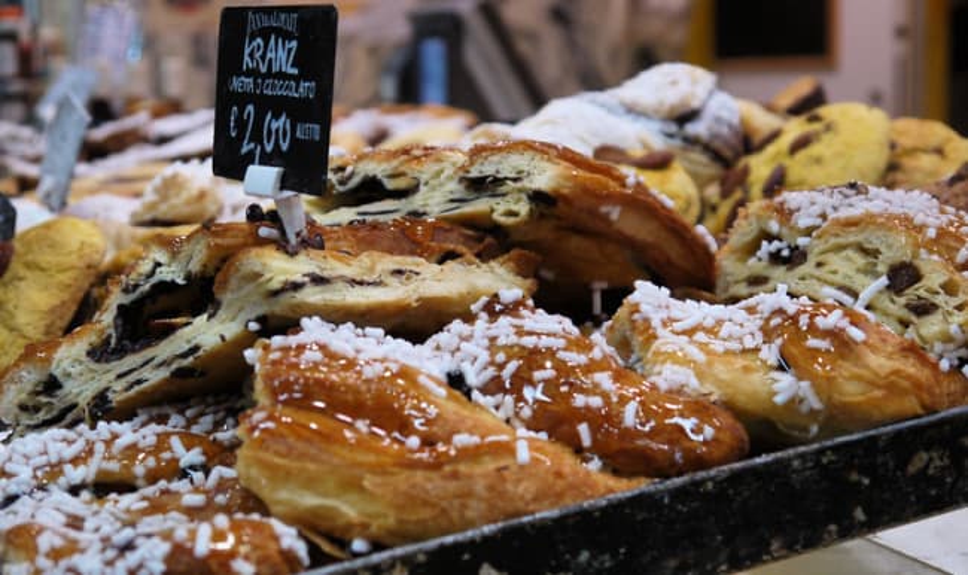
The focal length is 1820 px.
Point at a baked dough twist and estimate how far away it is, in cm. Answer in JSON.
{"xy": [583, 392], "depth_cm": 61.6}
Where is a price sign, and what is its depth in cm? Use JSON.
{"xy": [61, 151], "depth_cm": 112.3}
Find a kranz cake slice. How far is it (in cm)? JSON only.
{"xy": [530, 210], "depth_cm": 69.8}
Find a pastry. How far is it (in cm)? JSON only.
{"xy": [389, 444], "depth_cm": 57.1}
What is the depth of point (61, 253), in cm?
94.3
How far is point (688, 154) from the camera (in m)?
1.176
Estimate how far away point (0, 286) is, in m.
0.935
